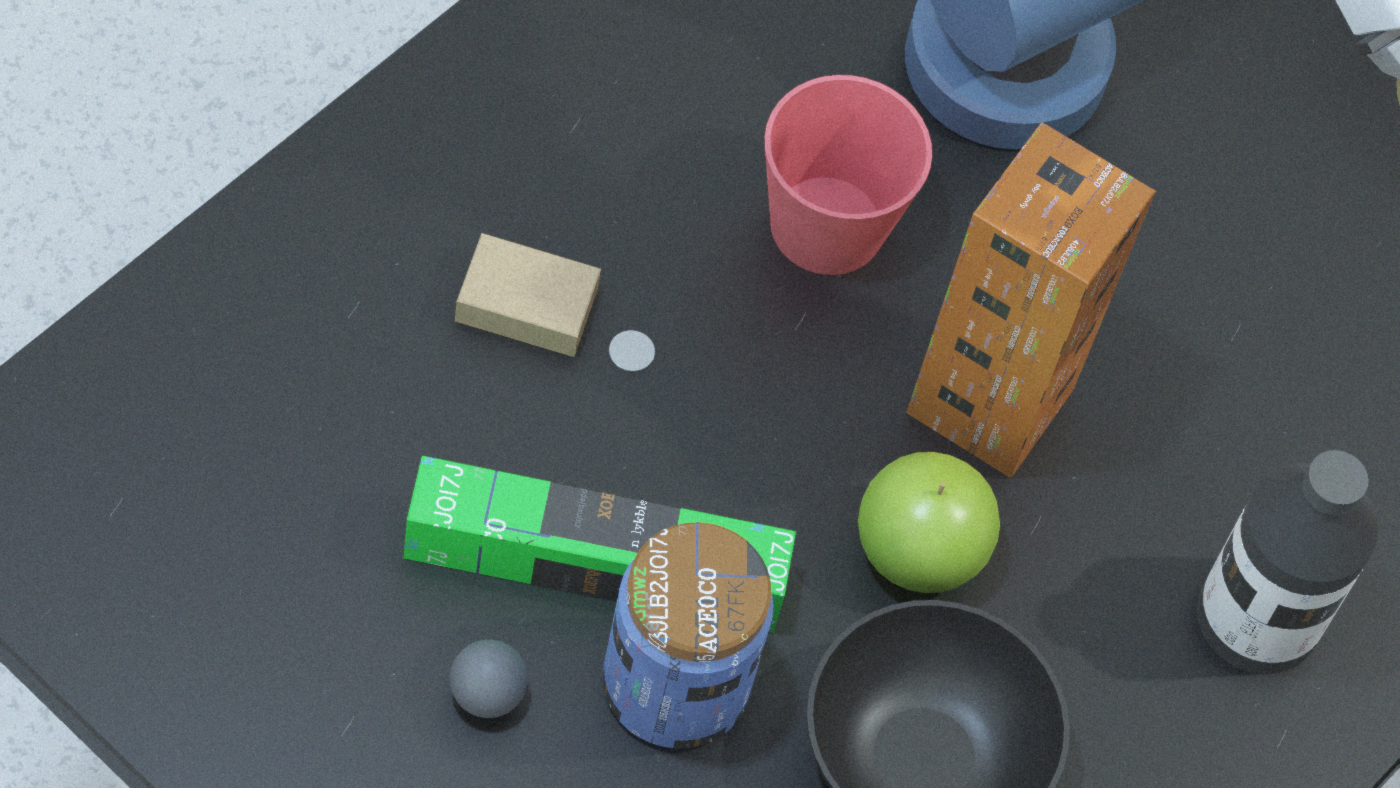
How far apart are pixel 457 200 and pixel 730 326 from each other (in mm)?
167

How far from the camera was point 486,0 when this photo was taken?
211.1 cm

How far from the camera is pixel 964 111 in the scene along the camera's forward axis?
2.077 meters

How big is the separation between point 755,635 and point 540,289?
275 millimetres

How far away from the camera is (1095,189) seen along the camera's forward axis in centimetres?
184.2

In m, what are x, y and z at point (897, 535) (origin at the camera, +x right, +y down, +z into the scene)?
(0.102, 0.073, 1.913)

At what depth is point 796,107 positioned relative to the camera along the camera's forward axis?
2014 millimetres

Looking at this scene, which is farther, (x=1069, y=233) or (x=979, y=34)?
(x=979, y=34)

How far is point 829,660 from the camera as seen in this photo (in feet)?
6.194

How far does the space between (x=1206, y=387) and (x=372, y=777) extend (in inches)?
20.20

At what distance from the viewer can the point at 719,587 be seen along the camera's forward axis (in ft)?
5.963

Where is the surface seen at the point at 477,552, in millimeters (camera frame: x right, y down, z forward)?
(-115, 82, 1918)

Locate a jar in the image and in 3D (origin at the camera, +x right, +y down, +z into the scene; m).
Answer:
[687,635], at (-0.006, 0.117, 1.803)

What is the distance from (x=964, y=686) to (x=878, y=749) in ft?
0.188

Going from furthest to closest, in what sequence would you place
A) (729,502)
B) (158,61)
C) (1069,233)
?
(158,61) → (729,502) → (1069,233)

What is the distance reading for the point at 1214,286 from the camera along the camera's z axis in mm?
2073

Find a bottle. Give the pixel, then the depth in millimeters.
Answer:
[1289,563], 1860 millimeters

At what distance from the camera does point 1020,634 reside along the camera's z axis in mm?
1903
